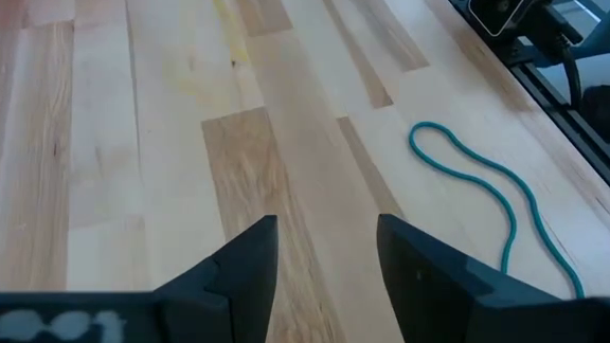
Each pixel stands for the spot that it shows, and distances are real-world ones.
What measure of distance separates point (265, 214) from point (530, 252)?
0.494 feet

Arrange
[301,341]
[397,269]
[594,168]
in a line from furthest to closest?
1. [594,168]
2. [301,341]
3. [397,269]

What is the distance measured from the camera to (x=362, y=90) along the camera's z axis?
251mm

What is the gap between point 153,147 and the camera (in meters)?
0.23

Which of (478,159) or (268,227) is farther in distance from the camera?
(478,159)

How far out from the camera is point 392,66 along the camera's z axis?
0.863ft

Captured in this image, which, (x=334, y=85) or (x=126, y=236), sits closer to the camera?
(x=126, y=236)

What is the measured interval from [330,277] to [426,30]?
218mm

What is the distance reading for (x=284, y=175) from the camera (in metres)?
0.22

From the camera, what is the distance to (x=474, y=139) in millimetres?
229

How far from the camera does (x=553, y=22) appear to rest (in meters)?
0.23

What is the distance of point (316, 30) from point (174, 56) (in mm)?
117

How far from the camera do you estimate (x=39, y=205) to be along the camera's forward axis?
0.670 ft

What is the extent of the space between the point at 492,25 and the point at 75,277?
32.5 centimetres

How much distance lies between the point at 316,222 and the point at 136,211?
108 millimetres

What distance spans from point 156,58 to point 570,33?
29.5 cm

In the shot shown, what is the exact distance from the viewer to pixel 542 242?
0.637 ft

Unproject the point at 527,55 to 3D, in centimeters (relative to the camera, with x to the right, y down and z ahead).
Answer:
(17.2, -8.9, 26.4)

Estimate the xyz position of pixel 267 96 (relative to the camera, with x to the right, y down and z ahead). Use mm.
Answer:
(-27, -54, 248)

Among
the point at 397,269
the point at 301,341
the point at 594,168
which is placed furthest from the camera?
the point at 594,168

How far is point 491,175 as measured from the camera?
216 mm

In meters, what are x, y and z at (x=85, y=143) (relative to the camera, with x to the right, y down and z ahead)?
(-0.148, -0.019, 0.228)

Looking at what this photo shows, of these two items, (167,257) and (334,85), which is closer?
(167,257)
